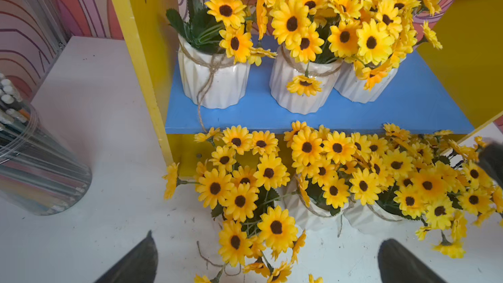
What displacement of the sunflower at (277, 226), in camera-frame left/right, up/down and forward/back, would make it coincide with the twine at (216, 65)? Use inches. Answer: 2.6 inches to the left, then 6.2 inches up, then 0.9 inches forward
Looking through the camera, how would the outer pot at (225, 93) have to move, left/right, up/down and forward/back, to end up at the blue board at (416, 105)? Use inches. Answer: 12.0 inches to the right, then 0.2 inches down, then 3.9 inches forward
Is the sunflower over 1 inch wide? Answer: Yes
